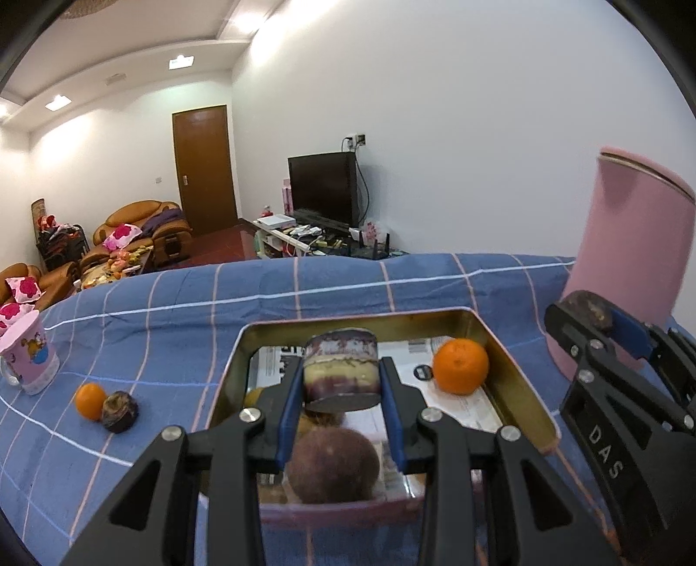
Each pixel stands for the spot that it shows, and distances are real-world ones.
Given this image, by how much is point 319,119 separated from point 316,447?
6.704ft

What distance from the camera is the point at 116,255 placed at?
5.222 feet

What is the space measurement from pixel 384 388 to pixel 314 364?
2.9 cm

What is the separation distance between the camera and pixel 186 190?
3334mm

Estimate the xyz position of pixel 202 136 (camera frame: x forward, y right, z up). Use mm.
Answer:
(3129, -2109, 2458)

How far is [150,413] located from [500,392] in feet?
0.952

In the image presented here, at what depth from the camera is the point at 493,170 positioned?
2.748 feet

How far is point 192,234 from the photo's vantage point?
3.636 metres

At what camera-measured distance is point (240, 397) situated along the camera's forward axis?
18.3 cm

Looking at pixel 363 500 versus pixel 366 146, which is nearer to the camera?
pixel 363 500

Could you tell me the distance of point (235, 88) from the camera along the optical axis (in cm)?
287.4

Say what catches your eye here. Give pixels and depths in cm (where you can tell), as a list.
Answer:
- gold metal tray [518, 379]: 14.5 cm
- blue checked cloth [174, 331]: 24.3 cm
- round dark purple fruit [333, 466]: 10.4 cm
- pink cartoon mug [28, 357]

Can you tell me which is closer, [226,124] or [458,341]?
[458,341]

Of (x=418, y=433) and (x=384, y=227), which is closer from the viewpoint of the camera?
(x=418, y=433)

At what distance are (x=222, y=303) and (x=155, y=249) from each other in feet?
10.015

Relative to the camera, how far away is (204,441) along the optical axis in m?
0.067

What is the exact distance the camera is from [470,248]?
3.479 ft

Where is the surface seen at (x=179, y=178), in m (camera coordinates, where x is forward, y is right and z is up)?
(3.185, -2.421, 1.790)
